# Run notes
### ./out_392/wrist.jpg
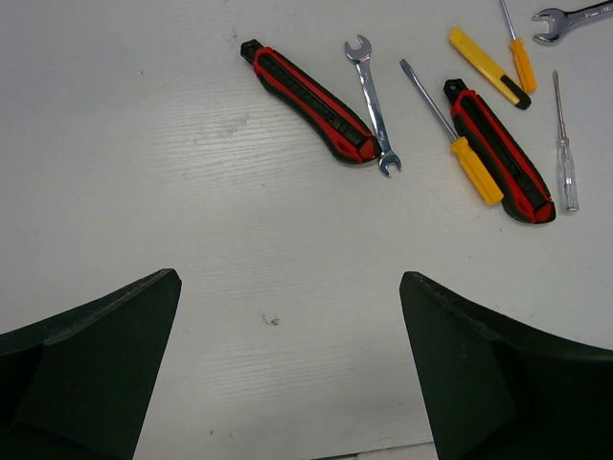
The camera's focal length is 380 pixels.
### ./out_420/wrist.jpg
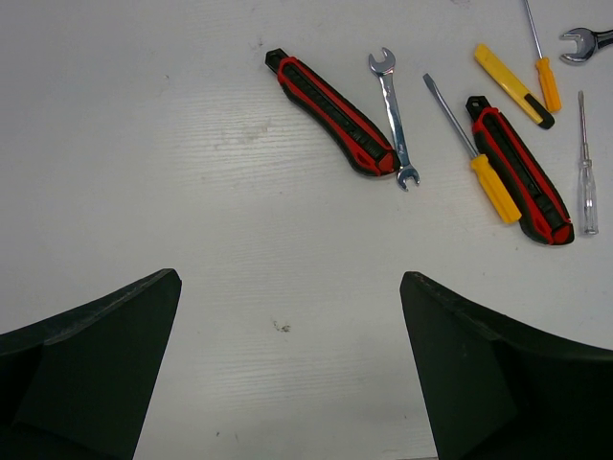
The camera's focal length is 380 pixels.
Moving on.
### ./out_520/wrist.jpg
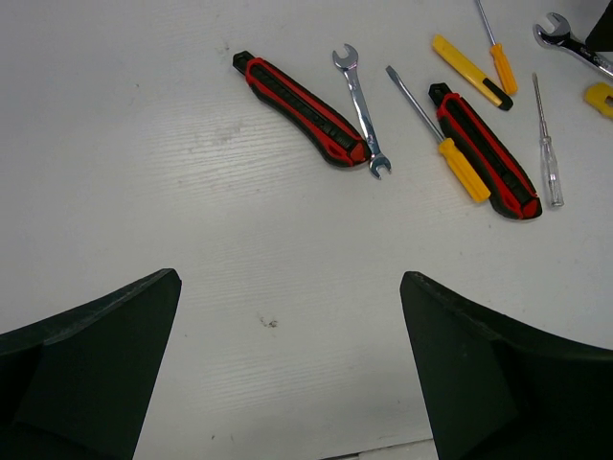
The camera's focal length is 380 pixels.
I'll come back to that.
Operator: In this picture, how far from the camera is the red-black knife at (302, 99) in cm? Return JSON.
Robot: {"answer_cm": 34.8}
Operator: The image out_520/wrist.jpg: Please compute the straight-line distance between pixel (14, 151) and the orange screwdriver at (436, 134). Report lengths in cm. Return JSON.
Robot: {"answer_cm": 41.3}
